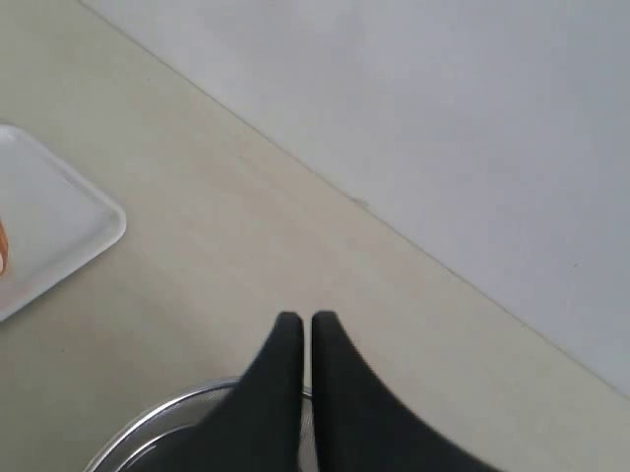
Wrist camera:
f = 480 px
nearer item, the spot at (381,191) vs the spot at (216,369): the spot at (216,369)
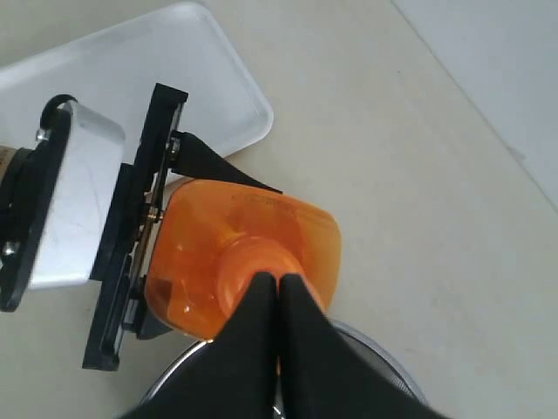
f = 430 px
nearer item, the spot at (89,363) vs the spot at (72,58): the spot at (89,363)
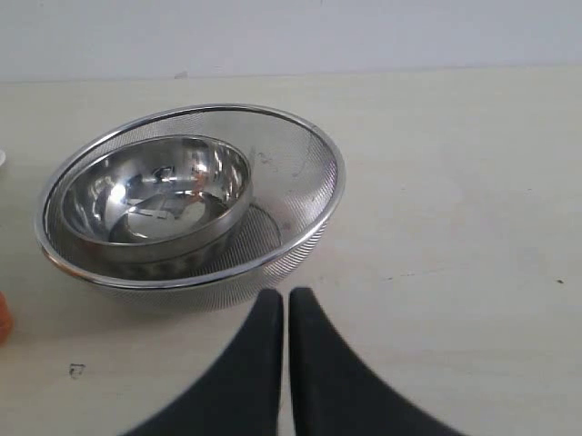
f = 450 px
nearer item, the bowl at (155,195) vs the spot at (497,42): the bowl at (155,195)
